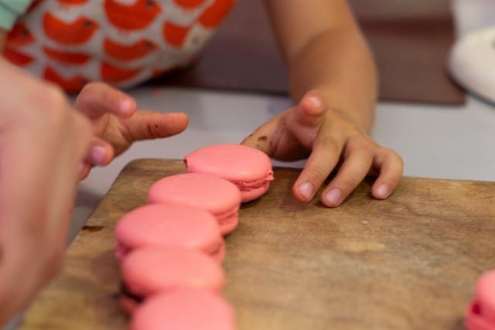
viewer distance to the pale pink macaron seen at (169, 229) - 46cm
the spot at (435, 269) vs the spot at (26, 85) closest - the spot at (26, 85)
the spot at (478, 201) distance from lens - 54cm
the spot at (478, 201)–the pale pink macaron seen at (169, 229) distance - 16cm
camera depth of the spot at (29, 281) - 41cm
